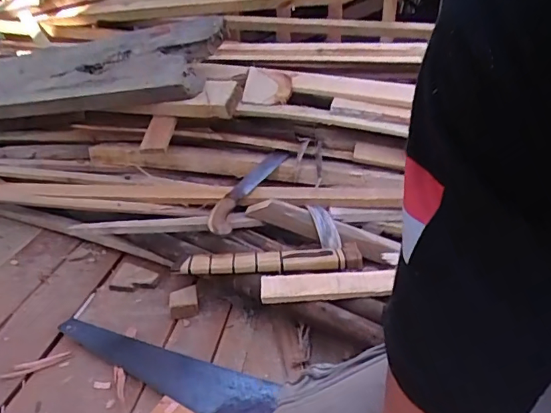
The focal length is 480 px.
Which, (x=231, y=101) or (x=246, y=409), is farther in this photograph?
(x=231, y=101)

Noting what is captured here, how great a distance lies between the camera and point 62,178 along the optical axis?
1188 millimetres

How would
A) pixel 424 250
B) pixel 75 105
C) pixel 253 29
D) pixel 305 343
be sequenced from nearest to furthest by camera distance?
1. pixel 424 250
2. pixel 305 343
3. pixel 75 105
4. pixel 253 29

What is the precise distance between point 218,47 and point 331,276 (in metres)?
0.717

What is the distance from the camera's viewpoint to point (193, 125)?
1.179 m

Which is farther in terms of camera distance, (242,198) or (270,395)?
(242,198)

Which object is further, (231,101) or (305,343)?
(231,101)

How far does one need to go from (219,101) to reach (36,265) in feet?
1.746

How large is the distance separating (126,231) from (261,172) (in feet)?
1.087

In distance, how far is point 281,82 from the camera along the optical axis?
1193mm

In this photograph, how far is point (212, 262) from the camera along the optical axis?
859 millimetres

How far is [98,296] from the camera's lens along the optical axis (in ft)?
3.130

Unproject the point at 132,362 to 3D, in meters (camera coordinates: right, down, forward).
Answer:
(-0.230, 0.252, 0.779)

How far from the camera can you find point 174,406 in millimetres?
697

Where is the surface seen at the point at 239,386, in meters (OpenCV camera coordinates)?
(-0.056, 0.275, 0.736)

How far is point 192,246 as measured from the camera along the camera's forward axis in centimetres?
93.9

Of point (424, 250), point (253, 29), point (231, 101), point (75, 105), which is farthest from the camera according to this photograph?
point (253, 29)

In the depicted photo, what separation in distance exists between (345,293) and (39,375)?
0.510m

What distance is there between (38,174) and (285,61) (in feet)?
2.280

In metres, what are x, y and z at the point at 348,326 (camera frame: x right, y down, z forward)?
(0.113, 0.185, 0.744)

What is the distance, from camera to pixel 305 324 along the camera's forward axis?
2.686 feet

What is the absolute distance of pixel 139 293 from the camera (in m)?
0.963

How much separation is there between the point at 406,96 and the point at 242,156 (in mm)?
438
